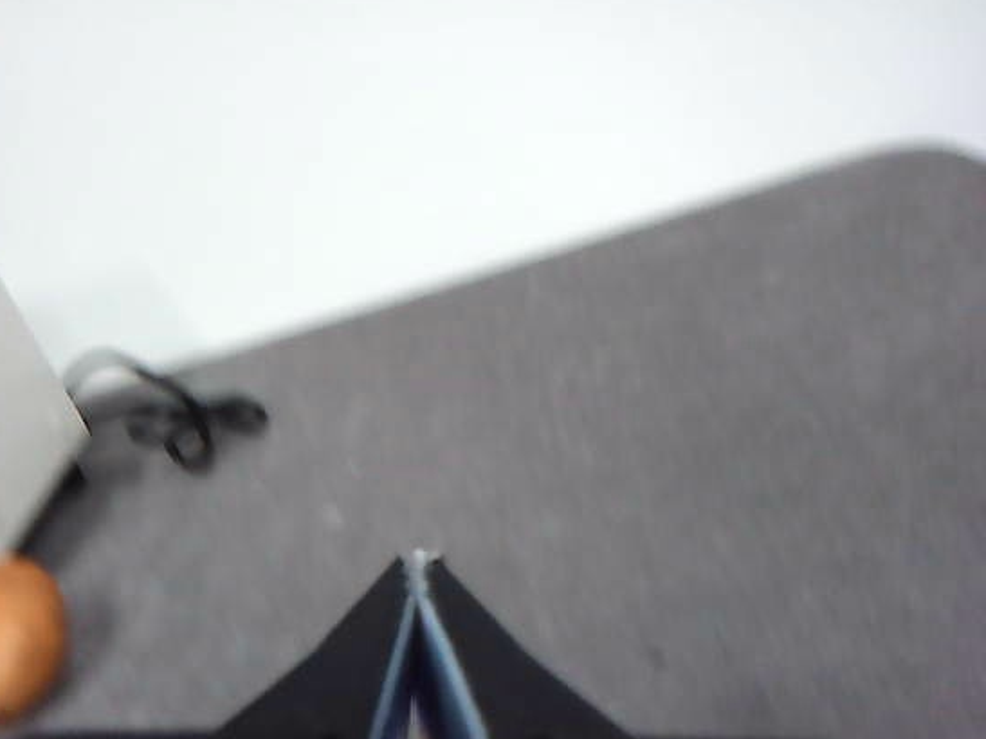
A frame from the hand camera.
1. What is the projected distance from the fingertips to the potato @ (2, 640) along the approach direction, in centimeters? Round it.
Approx. 22cm.
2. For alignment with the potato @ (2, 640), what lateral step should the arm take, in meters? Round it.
Maybe 0.21m left.
